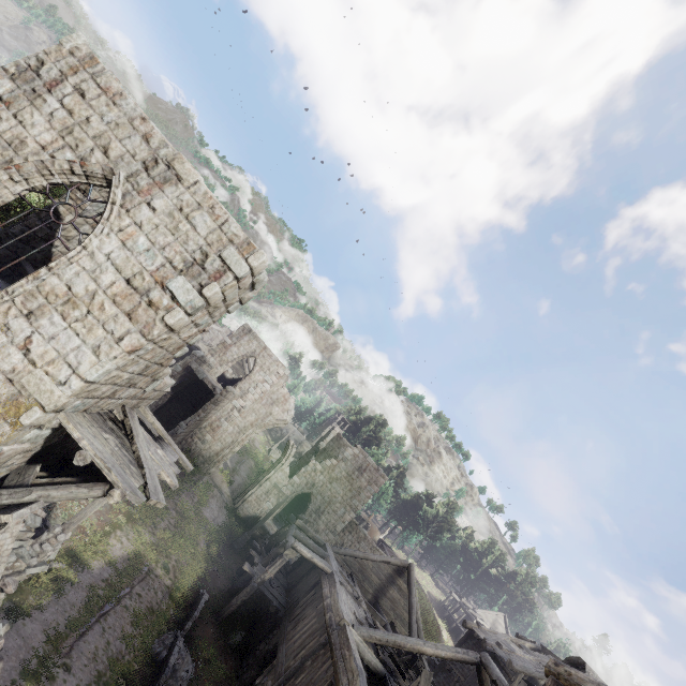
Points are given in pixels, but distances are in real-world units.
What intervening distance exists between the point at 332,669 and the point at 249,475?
91.4 ft

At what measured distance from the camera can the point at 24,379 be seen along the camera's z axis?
5914mm

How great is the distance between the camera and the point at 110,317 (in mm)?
6430

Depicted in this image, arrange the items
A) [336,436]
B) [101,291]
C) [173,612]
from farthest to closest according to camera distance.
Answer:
[336,436] > [173,612] > [101,291]

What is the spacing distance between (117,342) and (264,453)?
156 ft

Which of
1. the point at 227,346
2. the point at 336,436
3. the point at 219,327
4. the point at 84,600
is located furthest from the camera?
the point at 219,327

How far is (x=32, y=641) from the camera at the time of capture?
9531 millimetres

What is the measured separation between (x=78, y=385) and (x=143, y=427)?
4.39 metres

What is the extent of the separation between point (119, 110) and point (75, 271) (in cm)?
355

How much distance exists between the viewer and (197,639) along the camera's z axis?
14.9 meters

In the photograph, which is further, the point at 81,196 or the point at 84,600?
the point at 84,600

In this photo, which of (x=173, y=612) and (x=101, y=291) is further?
(x=173, y=612)

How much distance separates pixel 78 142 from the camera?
6.80 m

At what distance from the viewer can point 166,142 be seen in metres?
7.23

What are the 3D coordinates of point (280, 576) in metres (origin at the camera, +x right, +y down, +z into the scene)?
(-3.78, 14.07, 20.70)

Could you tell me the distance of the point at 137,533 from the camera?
53.9 feet

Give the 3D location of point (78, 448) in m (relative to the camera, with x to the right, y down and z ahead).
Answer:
(-7.55, 3.02, 9.80)

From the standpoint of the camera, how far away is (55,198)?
1433cm

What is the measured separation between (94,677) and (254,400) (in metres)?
20.2

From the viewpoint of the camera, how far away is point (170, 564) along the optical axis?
16.8m

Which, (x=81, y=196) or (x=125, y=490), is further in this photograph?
(x=81, y=196)

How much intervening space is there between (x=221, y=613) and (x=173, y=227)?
18.7 meters

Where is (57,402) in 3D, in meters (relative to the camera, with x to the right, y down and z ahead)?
(-4.98, 1.04, 5.98)
